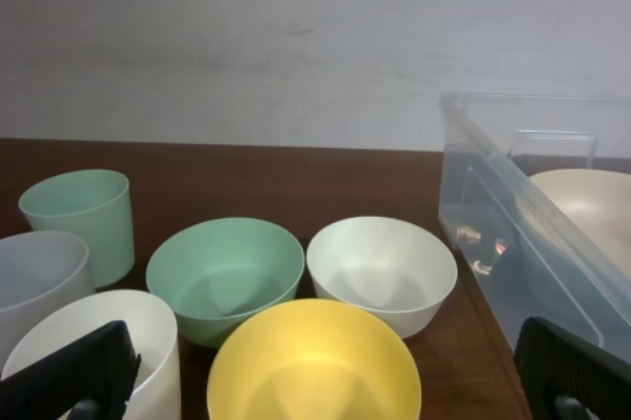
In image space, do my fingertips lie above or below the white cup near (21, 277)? The fingertips appear below the white cup near (21, 277) in the photo.
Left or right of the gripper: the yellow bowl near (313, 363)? Left, I think.
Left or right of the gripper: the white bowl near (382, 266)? I'd say right.
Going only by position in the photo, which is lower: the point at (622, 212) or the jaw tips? The jaw tips are lower in the photo.
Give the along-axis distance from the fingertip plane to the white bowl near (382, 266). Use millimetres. Roughly 241 mm ahead of the tips.
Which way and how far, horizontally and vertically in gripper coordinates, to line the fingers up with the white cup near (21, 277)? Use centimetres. To center the white cup near (21, 277) on the tool axis, the gripper moves 21.4 cm to the left and 9.7 cm down.
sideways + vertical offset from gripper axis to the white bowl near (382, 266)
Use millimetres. To center the white bowl near (382, 266) on the tool axis, the gripper moves 50 mm to the right and 151 mm down.
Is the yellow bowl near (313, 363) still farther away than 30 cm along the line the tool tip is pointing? no
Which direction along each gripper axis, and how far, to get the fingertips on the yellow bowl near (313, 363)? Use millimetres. The gripper should go 11 mm to the left, 157 mm down and 132 mm forward.
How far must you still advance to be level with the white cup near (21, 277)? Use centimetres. It's 15.1 cm.
